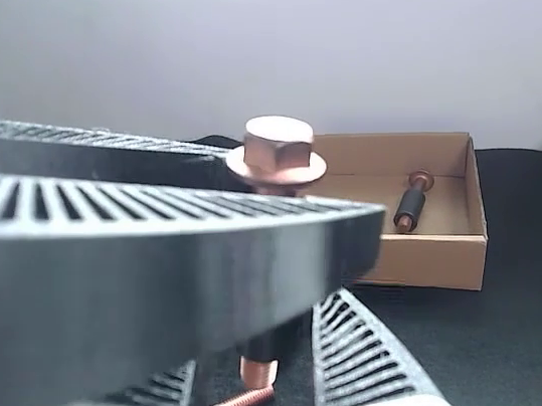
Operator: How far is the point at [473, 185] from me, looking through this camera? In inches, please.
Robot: 13.4in.
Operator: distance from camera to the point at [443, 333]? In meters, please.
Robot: 0.280m.
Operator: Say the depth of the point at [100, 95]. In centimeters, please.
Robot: 56.5cm.
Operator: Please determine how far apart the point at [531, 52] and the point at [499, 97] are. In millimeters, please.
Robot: 45mm.
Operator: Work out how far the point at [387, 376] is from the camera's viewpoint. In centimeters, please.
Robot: 8.7cm.
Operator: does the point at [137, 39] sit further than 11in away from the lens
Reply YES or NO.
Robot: YES.
